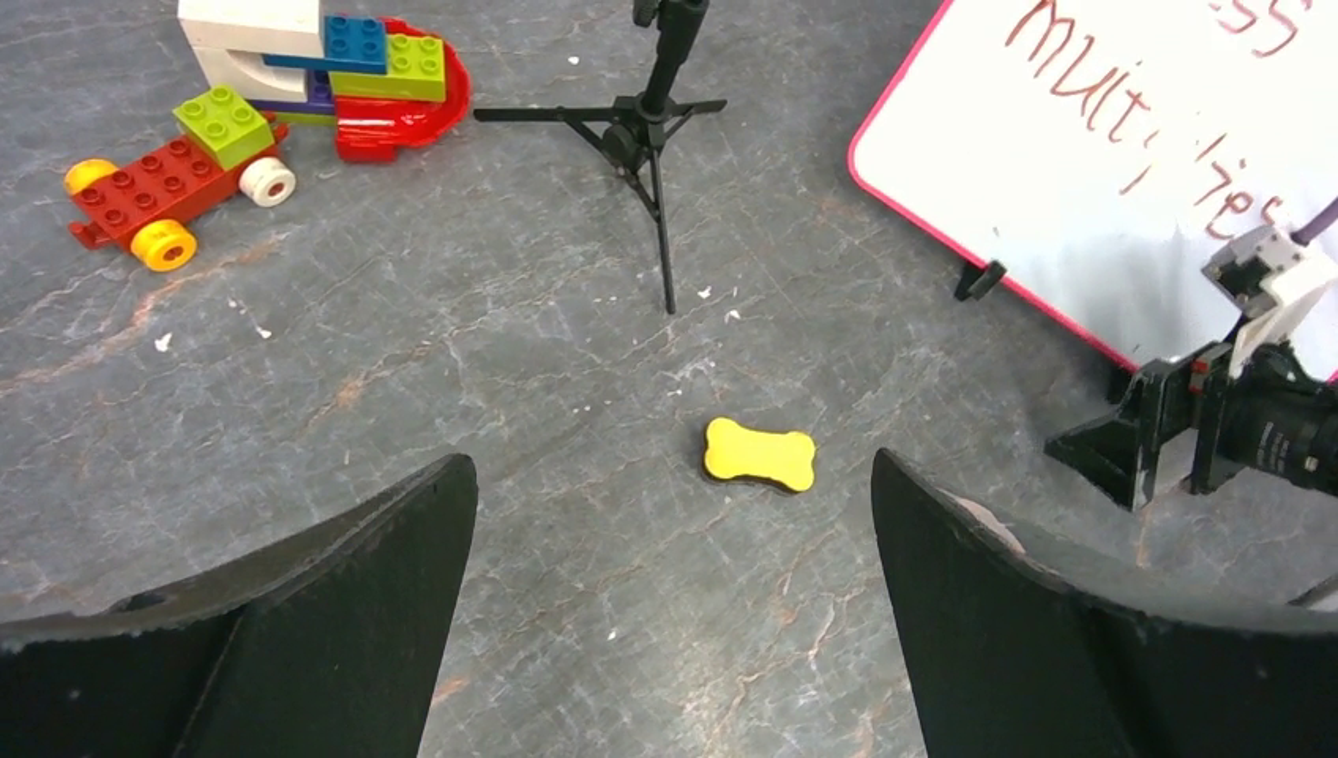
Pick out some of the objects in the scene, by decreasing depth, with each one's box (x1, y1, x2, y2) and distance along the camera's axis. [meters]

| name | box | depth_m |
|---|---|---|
| white whiteboard | [849, 0, 1338, 366] | 0.494 |
| black tripod | [475, 0, 726, 314] | 0.419 |
| yellow bone-shaped eraser | [704, 417, 816, 493] | 0.417 |
| red toy block vehicle | [65, 123, 295, 273] | 0.350 |

